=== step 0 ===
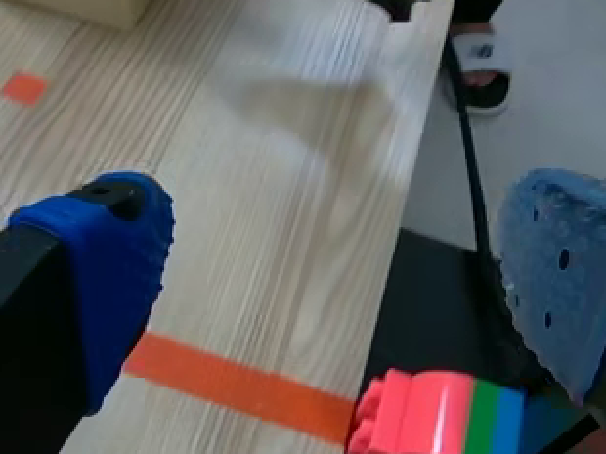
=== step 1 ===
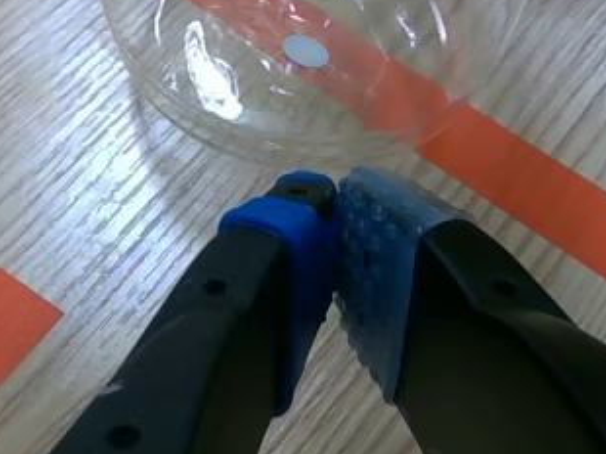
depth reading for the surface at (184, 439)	0.067 m
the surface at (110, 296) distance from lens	0.163 m
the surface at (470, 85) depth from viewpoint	0.191 m
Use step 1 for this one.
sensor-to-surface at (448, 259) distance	0.095 m
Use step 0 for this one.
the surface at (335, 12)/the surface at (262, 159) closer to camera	The surface at (262, 159)
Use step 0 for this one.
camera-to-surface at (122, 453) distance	0.303 m
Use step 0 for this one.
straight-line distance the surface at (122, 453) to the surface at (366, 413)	0.096 m
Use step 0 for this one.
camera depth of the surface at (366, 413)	0.307 m
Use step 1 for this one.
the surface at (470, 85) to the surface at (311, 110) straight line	0.041 m
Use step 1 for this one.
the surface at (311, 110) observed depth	0.182 m
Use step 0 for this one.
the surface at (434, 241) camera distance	0.625 m
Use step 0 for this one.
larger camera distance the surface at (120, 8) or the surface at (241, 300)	The surface at (120, 8)
